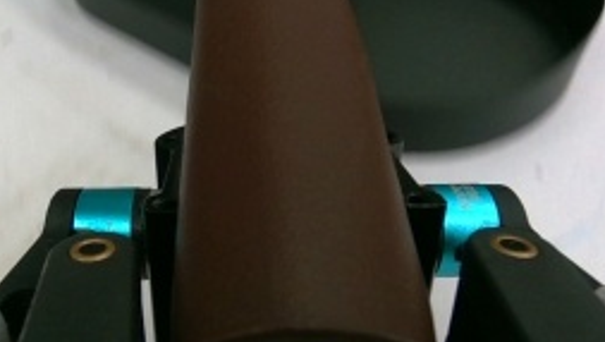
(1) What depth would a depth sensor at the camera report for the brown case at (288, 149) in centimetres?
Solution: Somewhere near 7.8 centimeters.
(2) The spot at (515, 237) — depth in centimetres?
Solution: 8.2 centimeters from the camera.
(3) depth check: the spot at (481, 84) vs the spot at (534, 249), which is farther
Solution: Looks like the spot at (481, 84).
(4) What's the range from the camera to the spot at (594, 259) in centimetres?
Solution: I'd estimate 18.4 centimeters.
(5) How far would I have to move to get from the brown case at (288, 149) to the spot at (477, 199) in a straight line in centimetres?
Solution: The distance is about 3.9 centimeters.
